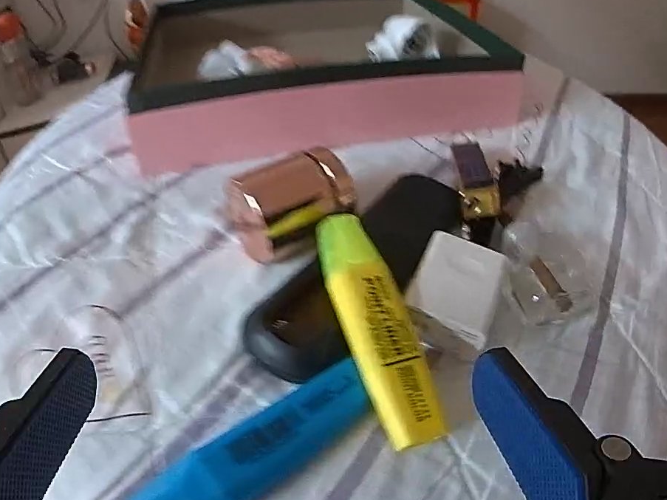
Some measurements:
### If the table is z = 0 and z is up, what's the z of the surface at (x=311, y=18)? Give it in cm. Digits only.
2.0

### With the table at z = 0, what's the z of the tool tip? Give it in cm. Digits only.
5.0

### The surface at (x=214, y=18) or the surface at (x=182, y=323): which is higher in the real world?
surface at (x=214, y=18)

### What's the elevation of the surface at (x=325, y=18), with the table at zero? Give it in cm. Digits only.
1.9

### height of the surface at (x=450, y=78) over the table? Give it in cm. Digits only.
4.0

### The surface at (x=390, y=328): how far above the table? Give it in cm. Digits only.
2.2

